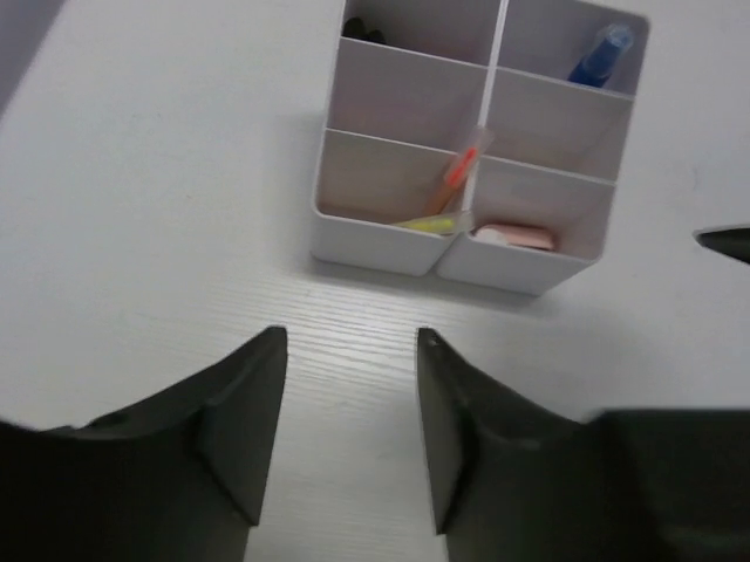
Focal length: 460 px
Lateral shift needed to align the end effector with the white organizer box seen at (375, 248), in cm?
Right: 1.1 cm

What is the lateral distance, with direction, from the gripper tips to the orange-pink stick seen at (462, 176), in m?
Right: 0.063 m

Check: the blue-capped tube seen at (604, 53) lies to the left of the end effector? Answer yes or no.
No

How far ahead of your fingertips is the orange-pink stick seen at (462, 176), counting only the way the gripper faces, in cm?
14.9 cm

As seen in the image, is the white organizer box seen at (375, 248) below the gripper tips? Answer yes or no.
No

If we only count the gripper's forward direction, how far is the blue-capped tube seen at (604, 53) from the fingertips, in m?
0.210 m

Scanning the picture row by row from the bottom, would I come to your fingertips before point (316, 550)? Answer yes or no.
No

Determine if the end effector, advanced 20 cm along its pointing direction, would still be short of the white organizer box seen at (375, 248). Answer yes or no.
No

